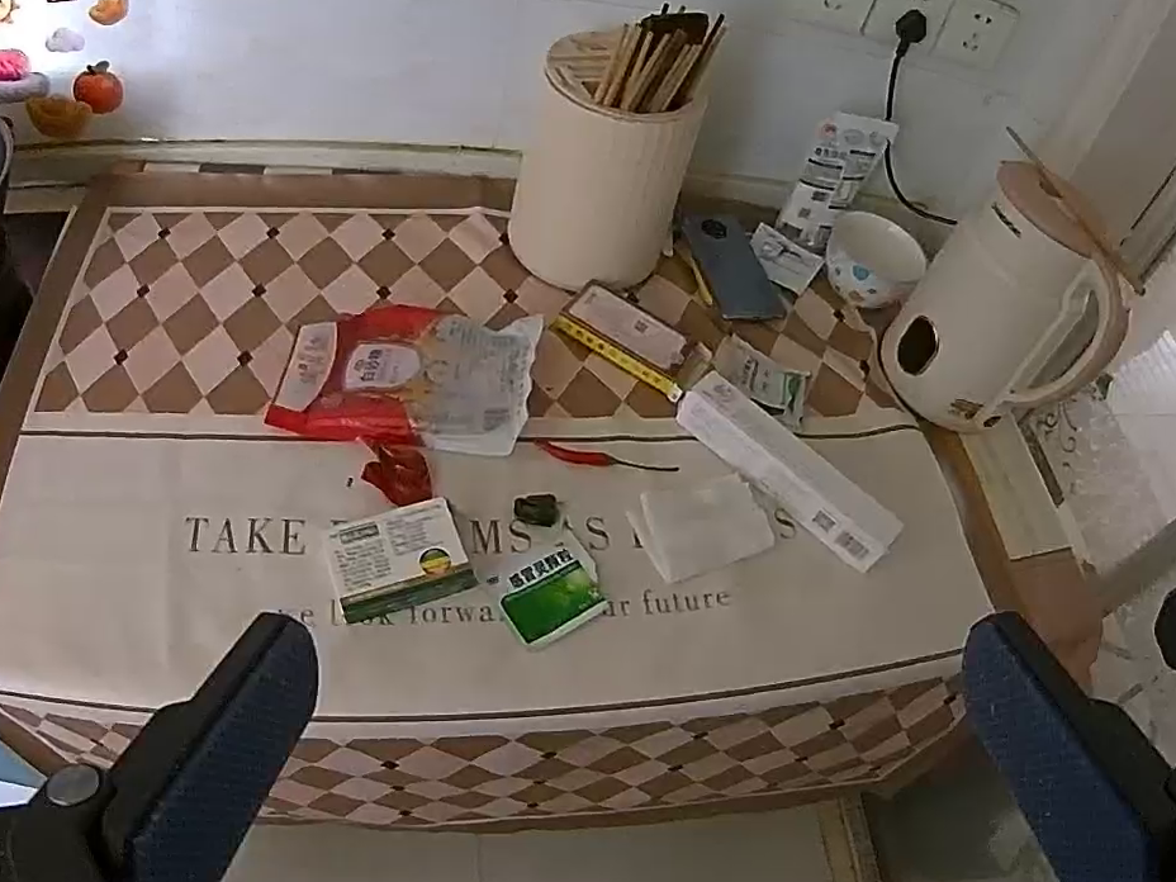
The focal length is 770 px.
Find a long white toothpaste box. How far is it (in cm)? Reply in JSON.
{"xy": [720, 413], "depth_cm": 61.6}
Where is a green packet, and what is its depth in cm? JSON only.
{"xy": [551, 591], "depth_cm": 52.8}
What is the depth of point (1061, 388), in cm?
62.3
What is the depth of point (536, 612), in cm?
51.3
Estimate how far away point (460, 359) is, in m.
0.625
